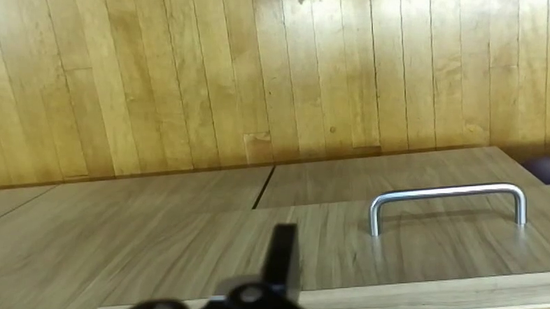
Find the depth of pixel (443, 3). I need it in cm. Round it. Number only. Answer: 98
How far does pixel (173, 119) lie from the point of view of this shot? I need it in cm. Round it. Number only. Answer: 110
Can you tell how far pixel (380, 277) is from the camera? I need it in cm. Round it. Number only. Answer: 32
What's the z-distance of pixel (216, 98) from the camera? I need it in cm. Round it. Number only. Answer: 108
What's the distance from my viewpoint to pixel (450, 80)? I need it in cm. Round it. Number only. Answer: 100
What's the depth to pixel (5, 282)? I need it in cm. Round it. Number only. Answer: 62
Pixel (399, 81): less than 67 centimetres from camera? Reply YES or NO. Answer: NO
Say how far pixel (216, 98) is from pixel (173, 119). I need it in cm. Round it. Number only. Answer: 10
